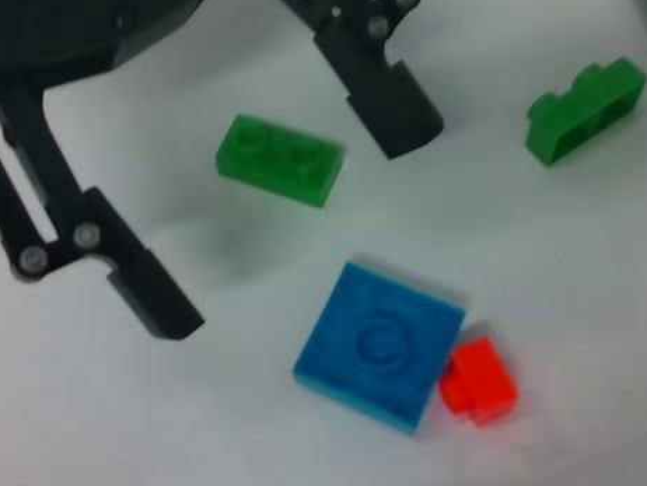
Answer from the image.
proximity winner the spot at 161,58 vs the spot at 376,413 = The spot at 376,413
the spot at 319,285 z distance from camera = 22.0 cm
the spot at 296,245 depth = 22.5 cm
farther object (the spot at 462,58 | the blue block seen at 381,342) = The spot at 462,58
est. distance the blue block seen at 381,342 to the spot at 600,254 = 6.4 cm
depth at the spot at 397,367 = 19.8 cm
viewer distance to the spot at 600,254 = 22.0 cm
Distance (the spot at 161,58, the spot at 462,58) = 8.9 cm
